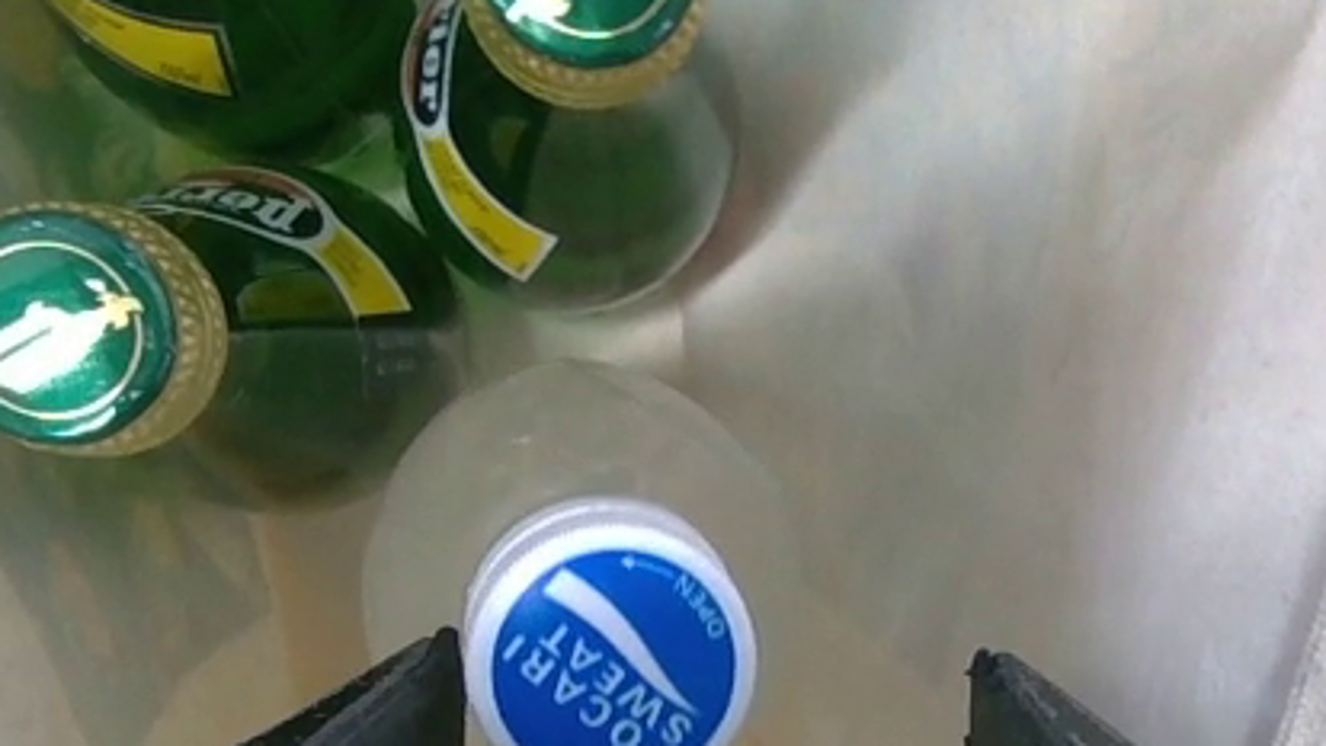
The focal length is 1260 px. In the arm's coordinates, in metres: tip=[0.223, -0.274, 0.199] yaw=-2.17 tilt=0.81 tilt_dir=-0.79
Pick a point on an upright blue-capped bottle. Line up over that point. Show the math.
Upright blue-capped bottle: pixel (613, 654)
Going straight down, the gripper lands at: (714, 672)
Gap right in the image ≈ -0.014 m
Gap up in the image ≈ 0.006 m
Image right, in the arm's axes = (cos(yaw), sin(yaw)) = (cos(-2.17), sin(-2.17)) = (-0.564, -0.826)
Image up, in the arm's axes = (-sin(yaw), cos(yaw)) = (0.826, -0.564)
Move = gap right × image right + gap up × image up = -0.014 × (-0.564, -0.826) + 0.006 × (0.826, -0.564) = (0.013, 0.008) m
Goal = tip + move = (0.223, -0.274) + (0.013, 0.008) = (0.236, -0.266) m
Length of the move = √(0.013² + 0.008²) = 0.015 m
Lined up before moving (within 0.02 m)? 0.015 < 0.02, so yes
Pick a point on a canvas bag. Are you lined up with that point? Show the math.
Canvas bag: pixel (1186, 228)
Going straight down, the gripper lands at: (714, 672)
Gap right in the image ≈ 0.057 m
Gap up in the image ≈ 0.055 m
Image right, in the arm's axes = (cos(yaw), sin(yaw)) = (cos(-2.17), sin(-2.17)) = (-0.564, -0.826)
Image up, in the arm's axes = (-sin(yaw), cos(yaw)) = (0.826, -0.564)
Move = gap right × image right + gap up × image up = 0.057 × (-0.564, -0.826) + 0.055 × (0.826, -0.564) = (0.013, -0.078) m
Goal = tip + move = (0.223, -0.274) + (0.013, -0.078) = (0.236, -0.352) m
Length of the move = √(0.013² + (-0.078)²) = 0.079 m
Lined up (within 0.02 m)? 0.079 ≥ 0.02, so no
